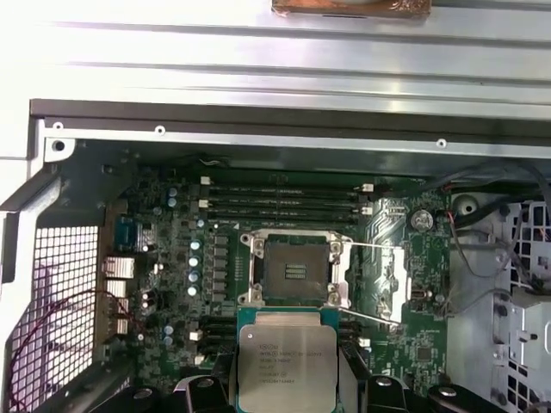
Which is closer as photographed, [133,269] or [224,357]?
[224,357]

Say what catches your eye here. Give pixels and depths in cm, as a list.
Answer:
- motherboard (172, 284): 31.0 cm

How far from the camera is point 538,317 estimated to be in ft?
0.760

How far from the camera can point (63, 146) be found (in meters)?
0.169

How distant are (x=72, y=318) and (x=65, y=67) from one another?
0.805 ft

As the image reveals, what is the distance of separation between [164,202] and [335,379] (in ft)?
0.747

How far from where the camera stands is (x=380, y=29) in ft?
1.103

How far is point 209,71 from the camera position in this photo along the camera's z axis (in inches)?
13.14

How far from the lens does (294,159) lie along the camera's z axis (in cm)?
26.8

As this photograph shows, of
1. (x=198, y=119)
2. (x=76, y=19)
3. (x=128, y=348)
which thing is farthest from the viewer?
(x=76, y=19)

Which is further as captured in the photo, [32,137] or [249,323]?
[32,137]

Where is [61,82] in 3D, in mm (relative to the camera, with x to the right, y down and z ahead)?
(-212, -127, 333)

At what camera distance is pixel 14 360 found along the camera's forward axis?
0.599ft

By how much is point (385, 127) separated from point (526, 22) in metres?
0.299

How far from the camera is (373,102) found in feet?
1.102

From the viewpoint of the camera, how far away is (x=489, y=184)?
33.1 centimetres

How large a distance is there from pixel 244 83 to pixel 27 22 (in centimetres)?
22.2

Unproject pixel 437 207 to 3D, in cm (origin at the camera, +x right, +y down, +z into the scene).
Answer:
(15.1, -0.3, 31.5)
